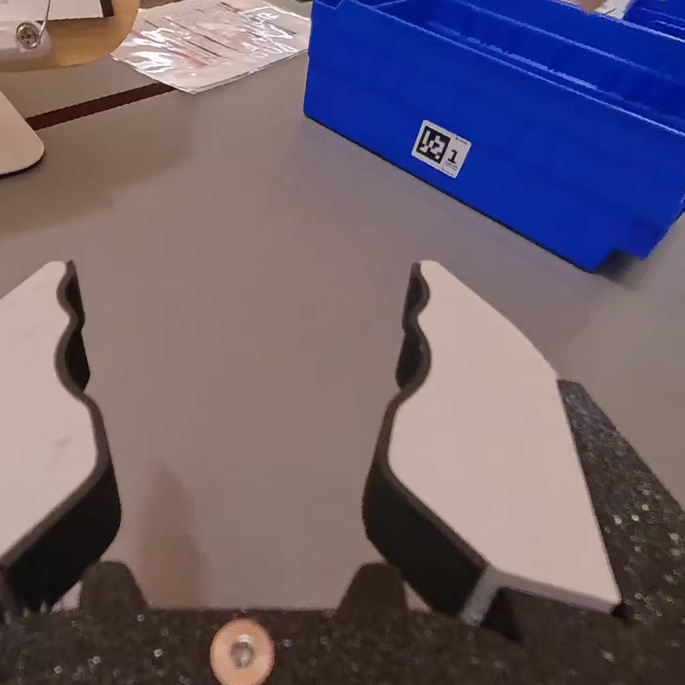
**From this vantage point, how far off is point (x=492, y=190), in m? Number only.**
0.39

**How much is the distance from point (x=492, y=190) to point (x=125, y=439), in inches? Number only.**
12

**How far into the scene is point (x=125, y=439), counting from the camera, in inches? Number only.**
8

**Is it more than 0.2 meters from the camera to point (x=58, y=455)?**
no

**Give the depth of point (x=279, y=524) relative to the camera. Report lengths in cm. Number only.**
21

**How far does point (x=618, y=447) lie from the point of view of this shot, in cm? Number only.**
9

